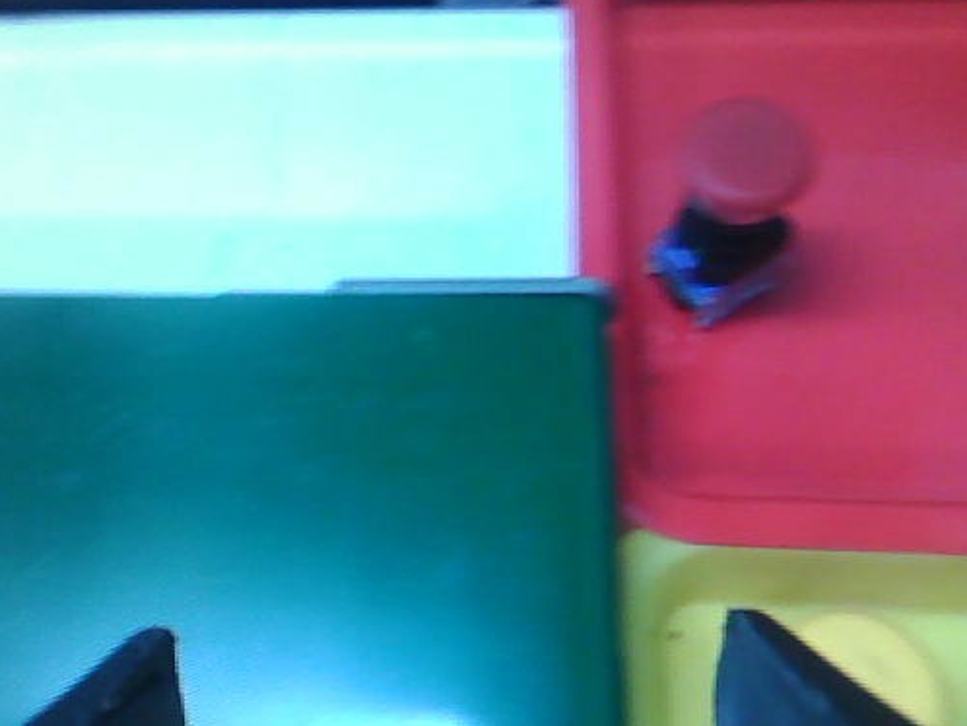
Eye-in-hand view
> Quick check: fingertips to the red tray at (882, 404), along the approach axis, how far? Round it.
Estimated 21 cm.
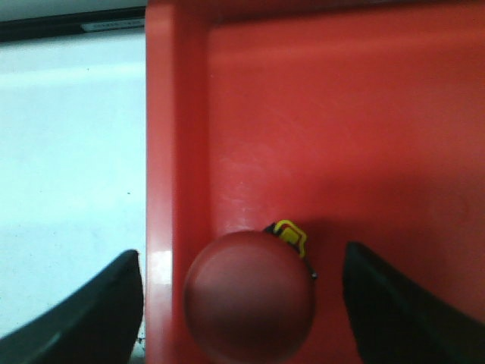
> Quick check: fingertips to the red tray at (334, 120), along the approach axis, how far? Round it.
Estimated 9 cm.
